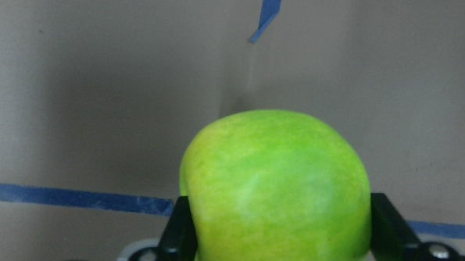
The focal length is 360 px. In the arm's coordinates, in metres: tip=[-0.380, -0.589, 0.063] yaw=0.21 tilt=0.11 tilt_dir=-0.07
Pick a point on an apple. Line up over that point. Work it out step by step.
Apple: pixel (275, 191)
Where the gripper would land: (280, 209)
Gap right in the picture ≈ -0.005 m
Gap up in the picture ≈ 0.018 m
Picture right, in the arm's axes = (cos(yaw), sin(yaw)) = (cos(0.21), sin(0.21)) = (0.978, 0.208)
Picture up, in the arm's axes = (-sin(yaw), cos(yaw)) = (-0.208, 0.978)
Move = gap right · picture right + gap up · picture up = -0.005 · (0.978, 0.208) + 0.018 · (-0.208, 0.978) = (-0.009, 0.017) m
Target = tip + move = (-0.380, -0.589) + (-0.009, 0.017) = (-0.389, -0.572) m
Distance to move = √((-0.009)² + 0.017²) = 0.019 m
Lined up to begin with (within 0.02 m)? 0.019 < 0.02, so yes
